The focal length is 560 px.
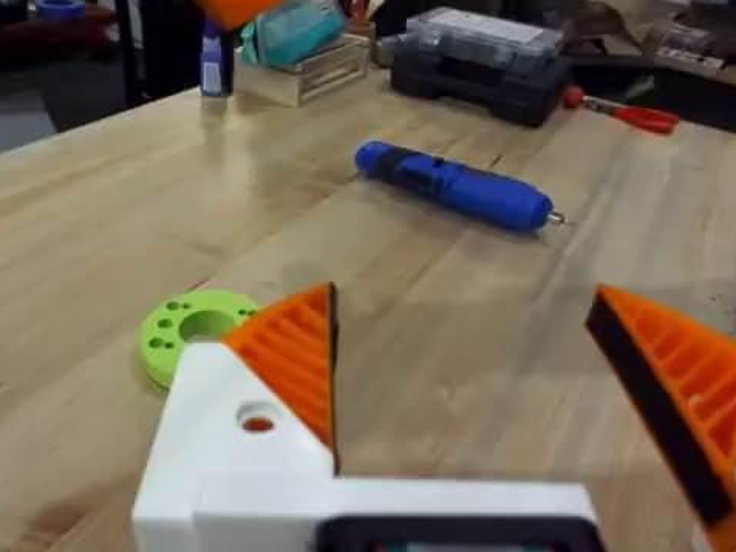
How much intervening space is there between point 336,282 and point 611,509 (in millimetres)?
250

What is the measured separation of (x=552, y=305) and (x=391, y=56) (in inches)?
23.02

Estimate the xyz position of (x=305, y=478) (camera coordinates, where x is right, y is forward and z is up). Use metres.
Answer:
(-0.011, 0.093, -0.034)

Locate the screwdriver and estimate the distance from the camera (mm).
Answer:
(458, 180), 558 mm

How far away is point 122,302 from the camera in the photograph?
41.8 cm

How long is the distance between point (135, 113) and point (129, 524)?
55.7 centimetres

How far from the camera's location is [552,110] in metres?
0.841

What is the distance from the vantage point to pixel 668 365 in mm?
138

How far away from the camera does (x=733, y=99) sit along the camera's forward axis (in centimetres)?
104.7

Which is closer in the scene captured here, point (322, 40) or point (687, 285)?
point (687, 285)

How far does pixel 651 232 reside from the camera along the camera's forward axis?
59.9cm

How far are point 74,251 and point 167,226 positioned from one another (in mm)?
82

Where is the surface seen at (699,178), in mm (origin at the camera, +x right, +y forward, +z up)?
(403, 719, 119)

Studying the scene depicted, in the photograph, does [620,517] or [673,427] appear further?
[620,517]

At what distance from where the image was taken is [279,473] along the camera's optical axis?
95mm

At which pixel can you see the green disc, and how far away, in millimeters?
(197, 331), 394 millimeters

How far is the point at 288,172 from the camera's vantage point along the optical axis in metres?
0.612

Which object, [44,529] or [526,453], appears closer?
[44,529]

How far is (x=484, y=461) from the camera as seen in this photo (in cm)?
34.7
